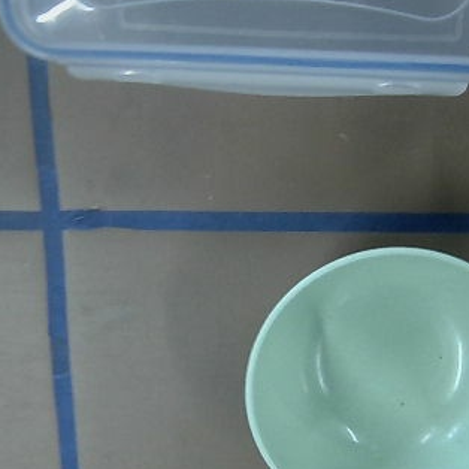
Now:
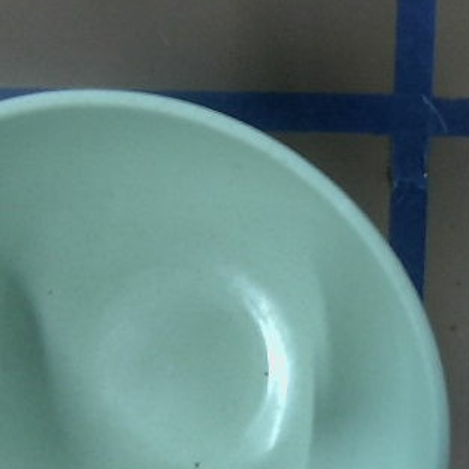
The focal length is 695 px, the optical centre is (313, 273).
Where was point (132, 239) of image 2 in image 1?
[376, 291]
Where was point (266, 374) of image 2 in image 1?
[441, 357]
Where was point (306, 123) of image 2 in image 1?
[465, 228]
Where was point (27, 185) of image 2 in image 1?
[343, 274]
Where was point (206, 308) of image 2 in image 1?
[411, 324]
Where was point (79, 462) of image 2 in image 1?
[342, 403]
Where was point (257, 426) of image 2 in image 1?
[435, 384]
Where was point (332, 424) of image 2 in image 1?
out of view
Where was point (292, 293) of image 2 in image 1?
[460, 318]
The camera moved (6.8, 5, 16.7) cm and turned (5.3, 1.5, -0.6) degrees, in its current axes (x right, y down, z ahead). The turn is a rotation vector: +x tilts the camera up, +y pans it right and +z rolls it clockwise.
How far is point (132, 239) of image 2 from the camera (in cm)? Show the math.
Match in image 1: (376, 291)
Lens distortion: small
Corrected for the turn = (376, 291) rotated by (-5.3, -1.5, 0.6) degrees = (358, 356)
Shift in x = 358 - 132 = 226 px
Pixels from centre = 358 - 313 = 45 px
Depth = (focal length · move right - pixels from centre · move ahead) / shift = (695 · 6.8 - 45 · 16.7) / 226 = (4726 - 751.5) / 226 = 3974.5 / 226 = 17.6 cm
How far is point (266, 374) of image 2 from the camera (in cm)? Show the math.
Match in image 1: (441, 357)
Lens distortion: small
Corrected for the turn = (441, 357) rotated by (-5.3, -1.5, 0.6) degrees = (423, 424)
Shift in x = 423 - 266 = 157 px
Pixels from centre = 423 - 313 = 110 px
Depth = (focal length · move right - pixels from centre · move ahead) / shift = (695 · 6.8 - 110 · 16.7) / 157 = (4726 - 1837) / 157 = 2889 / 157 = 18.4 cm
